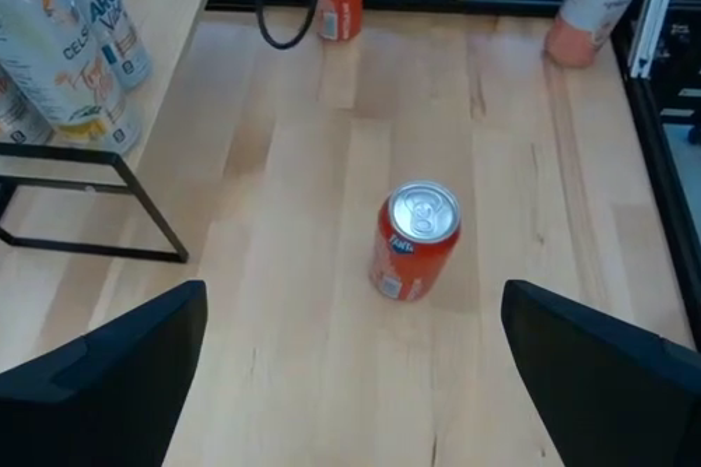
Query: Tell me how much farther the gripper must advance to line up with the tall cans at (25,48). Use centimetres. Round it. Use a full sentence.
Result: The gripper's remaining advance to be level with the tall cans at (25,48) is 17cm.
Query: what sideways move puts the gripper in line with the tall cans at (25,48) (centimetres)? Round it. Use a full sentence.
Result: The left/right displacement of the tall cans at (25,48) relative to the tool tip is 17cm left.
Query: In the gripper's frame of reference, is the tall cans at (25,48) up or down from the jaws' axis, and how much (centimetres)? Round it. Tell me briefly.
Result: It's 6cm up in the gripper's frame.
